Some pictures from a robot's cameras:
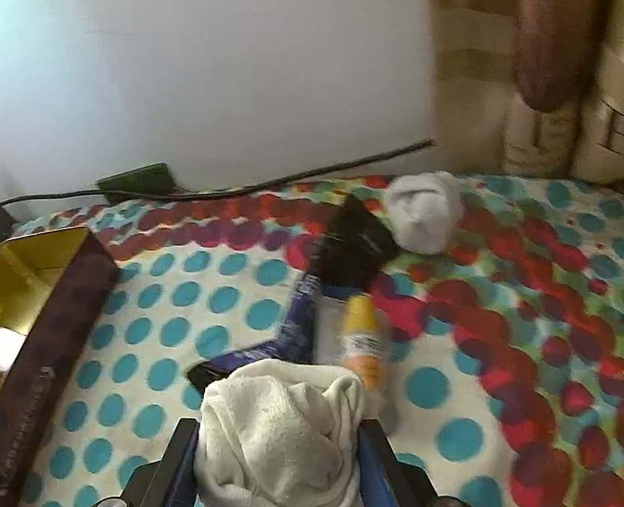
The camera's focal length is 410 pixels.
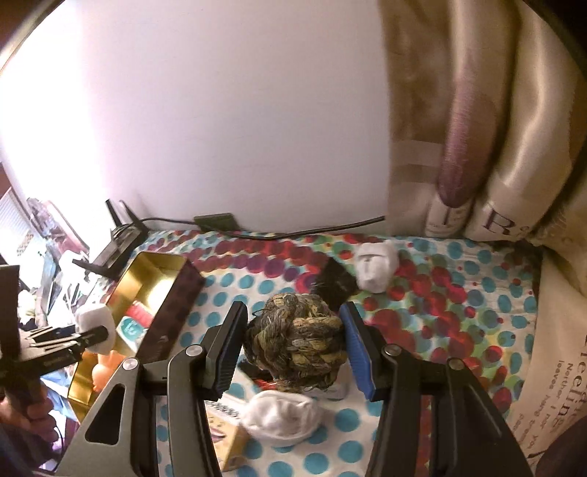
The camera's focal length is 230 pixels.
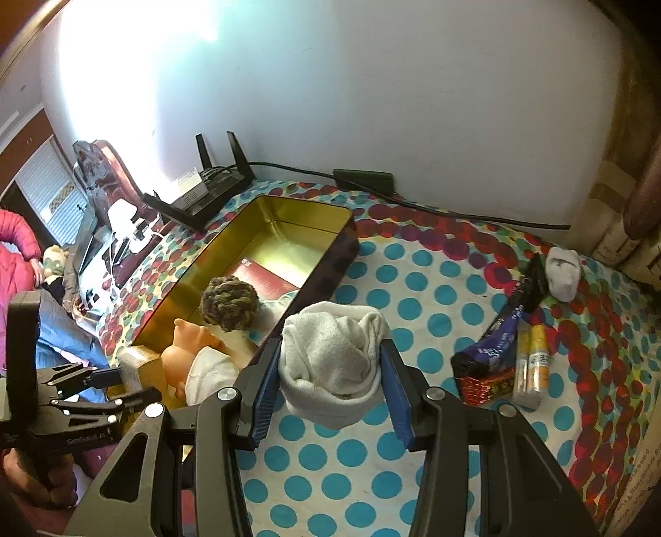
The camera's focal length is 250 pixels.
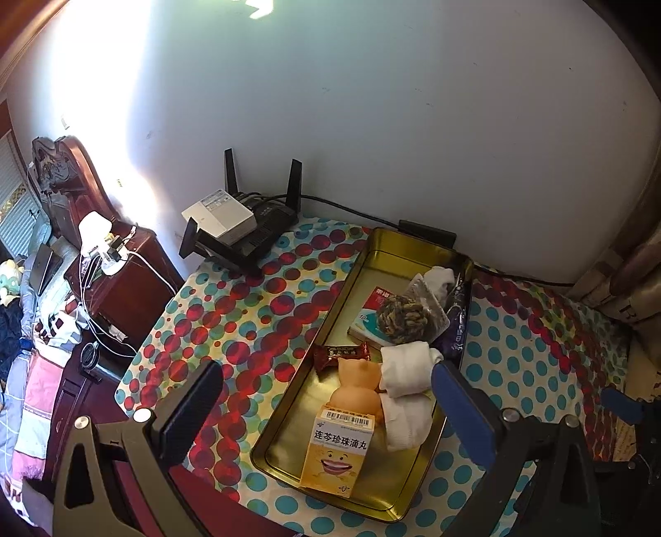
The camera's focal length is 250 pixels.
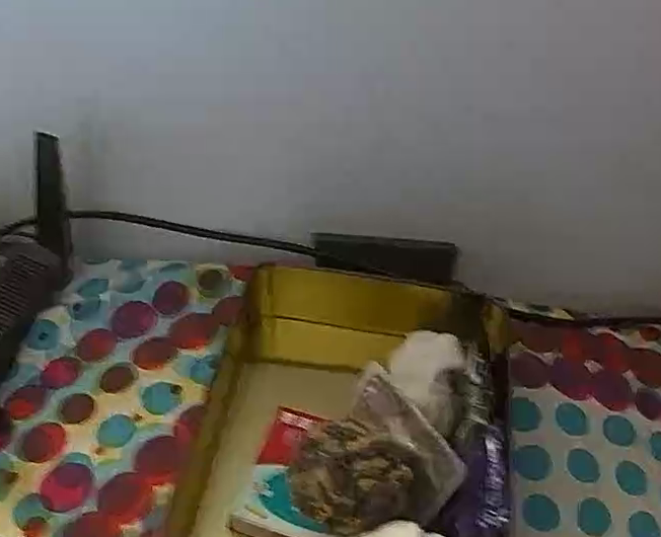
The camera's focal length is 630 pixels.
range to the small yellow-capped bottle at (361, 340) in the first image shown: 199 mm
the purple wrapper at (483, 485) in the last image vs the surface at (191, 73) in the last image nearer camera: The purple wrapper at (483, 485) in the last image
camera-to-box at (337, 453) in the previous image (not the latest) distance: 180 mm
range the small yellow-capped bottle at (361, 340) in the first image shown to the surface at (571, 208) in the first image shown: 212 mm
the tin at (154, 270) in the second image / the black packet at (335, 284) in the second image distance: 344 mm
